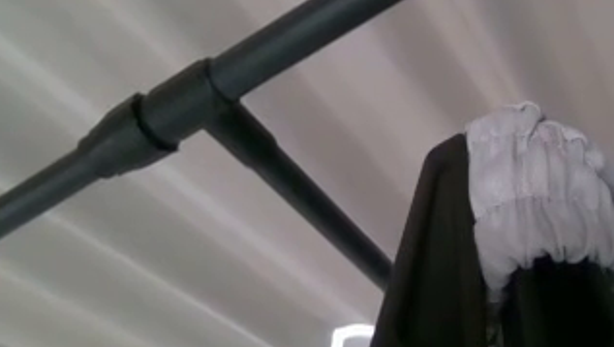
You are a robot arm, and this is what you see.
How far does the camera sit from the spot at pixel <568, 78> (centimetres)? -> 111.1 centimetres
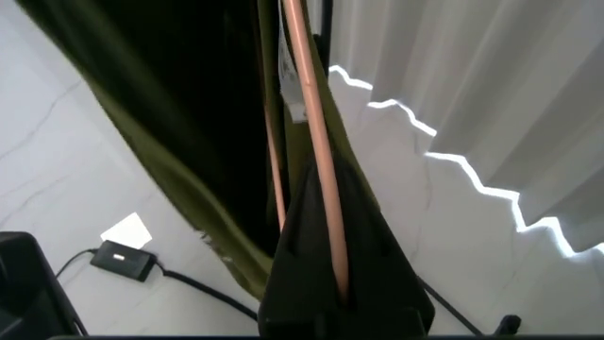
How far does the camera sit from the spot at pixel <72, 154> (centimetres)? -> 130.1 centimetres
